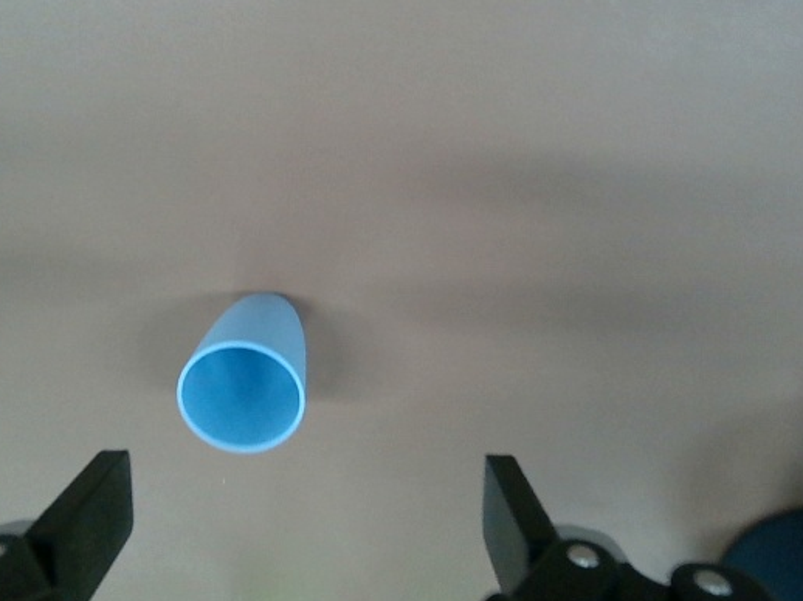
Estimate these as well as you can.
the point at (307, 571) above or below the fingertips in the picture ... below
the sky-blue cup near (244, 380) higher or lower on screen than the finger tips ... higher
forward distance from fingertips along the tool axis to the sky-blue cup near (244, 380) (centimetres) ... 26
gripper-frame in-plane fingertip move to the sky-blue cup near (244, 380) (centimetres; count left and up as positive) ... [6, -6]
